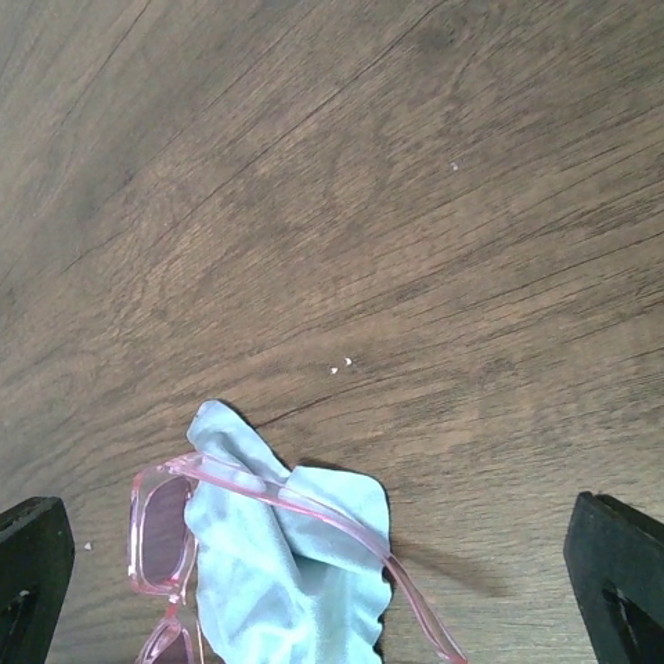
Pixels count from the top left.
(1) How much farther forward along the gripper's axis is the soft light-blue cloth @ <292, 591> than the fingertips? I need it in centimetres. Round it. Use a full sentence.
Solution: In the pointing direction, the distance still to close between the jaws and the soft light-blue cloth @ <292, 591> is 8cm.
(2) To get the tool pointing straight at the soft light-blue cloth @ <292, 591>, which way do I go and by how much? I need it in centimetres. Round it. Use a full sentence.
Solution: Lining up the fingers on the soft light-blue cloth @ <292, 591> means moving them 1cm to the left and 11cm down.
